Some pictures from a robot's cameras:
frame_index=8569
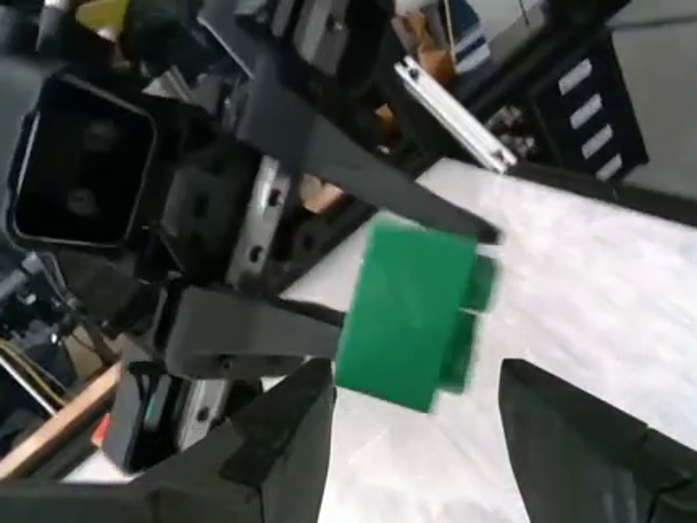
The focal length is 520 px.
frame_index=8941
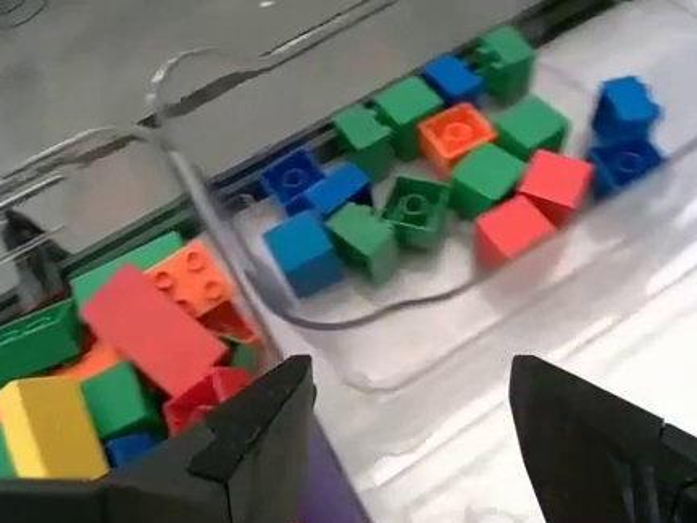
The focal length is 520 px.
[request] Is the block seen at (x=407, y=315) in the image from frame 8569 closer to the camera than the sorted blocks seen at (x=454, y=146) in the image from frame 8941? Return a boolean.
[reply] True
